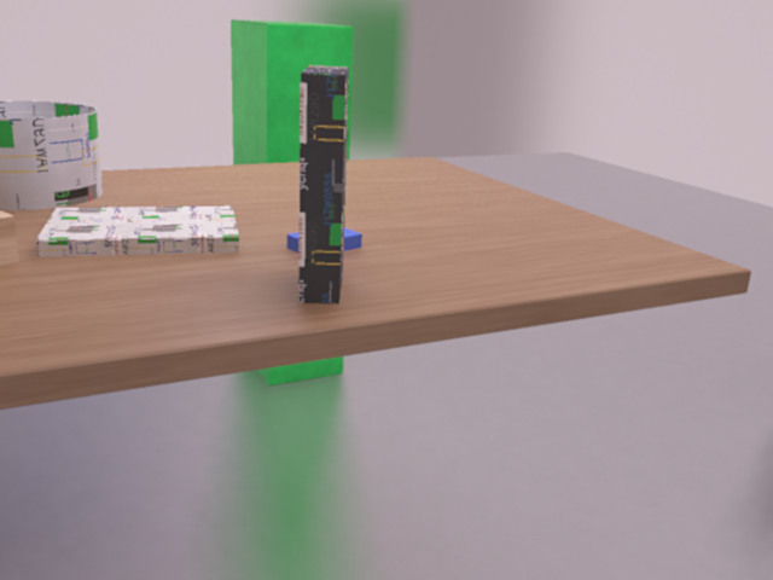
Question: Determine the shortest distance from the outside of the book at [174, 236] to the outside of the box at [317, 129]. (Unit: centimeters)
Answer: Approximately 10.3 centimeters.

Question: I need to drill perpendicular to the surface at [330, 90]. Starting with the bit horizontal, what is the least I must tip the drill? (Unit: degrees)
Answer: Approximately 0°.

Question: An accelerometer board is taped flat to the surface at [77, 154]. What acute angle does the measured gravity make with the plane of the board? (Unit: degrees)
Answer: Approximately 0°.

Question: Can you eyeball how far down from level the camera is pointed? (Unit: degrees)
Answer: Approximately 19°.

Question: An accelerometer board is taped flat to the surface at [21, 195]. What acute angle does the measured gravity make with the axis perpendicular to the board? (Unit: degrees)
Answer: Approximately 90°.

